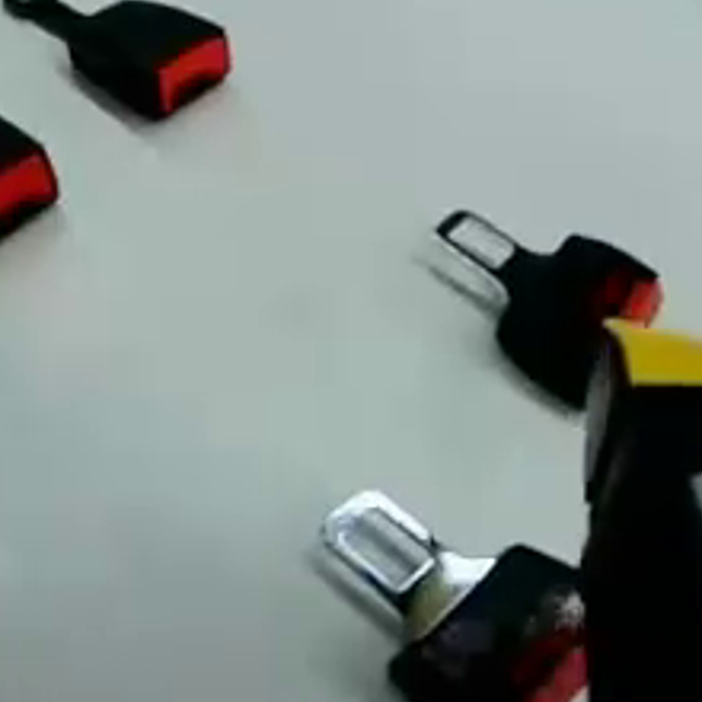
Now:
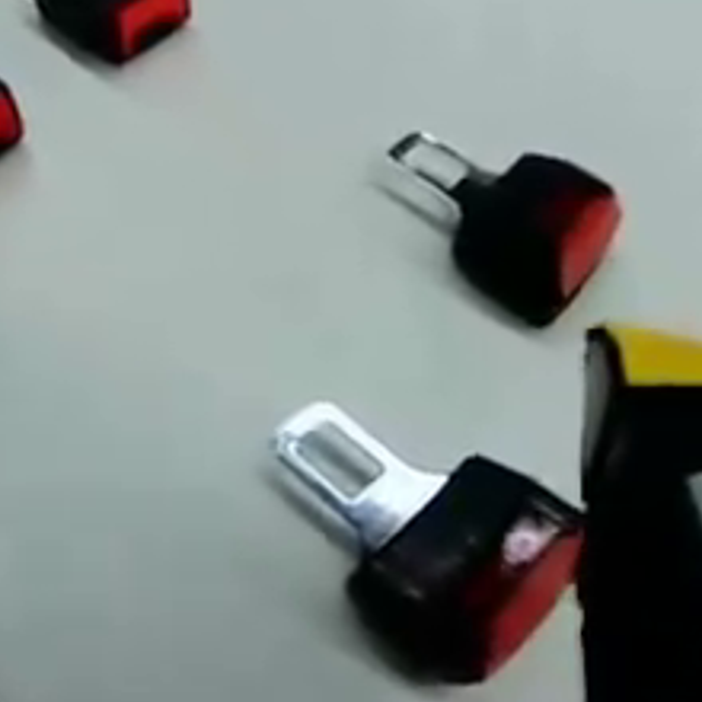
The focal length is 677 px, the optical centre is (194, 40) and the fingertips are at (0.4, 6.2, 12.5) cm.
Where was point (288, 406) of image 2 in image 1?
[336, 495]
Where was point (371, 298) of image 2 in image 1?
[414, 381]
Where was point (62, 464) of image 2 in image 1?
[103, 545]
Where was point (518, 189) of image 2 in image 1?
[565, 273]
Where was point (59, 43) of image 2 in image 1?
[91, 93]
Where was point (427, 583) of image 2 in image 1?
[471, 666]
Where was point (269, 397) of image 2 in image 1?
[311, 478]
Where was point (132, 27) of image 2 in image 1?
[171, 83]
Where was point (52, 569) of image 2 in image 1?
[93, 649]
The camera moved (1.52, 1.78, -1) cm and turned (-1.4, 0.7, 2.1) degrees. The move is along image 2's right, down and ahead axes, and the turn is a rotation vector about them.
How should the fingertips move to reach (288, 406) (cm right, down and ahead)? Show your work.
Match in image 1: (336, 495)
Lens distortion: too large to triangulate
Depth ~ 17.1 cm
Right of the camera ~ 2.7 cm
Down from the camera ~ 10.4 cm
From the fingertips = (right, down, depth) - fingertips = (2.7, 10.4, 17.1) - (0.4, 6.2, 12.5) = (2.3, 4.2, 4.6) cm
Between the fingers? no
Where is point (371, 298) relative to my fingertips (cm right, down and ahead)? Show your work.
Match in image 1: (414, 381)
Lens distortion: too large to triangulate
Depth ~ 20.1 cm
Right of the camera ~ 5.7 cm
Down from the camera ~ 8.3 cm
From the fingertips = (right, down, depth) - fingertips = (5.7, 8.3, 20.1) - (0.4, 6.2, 12.5) = (5.3, 2.1, 7.6) cm
Between the fingers? no
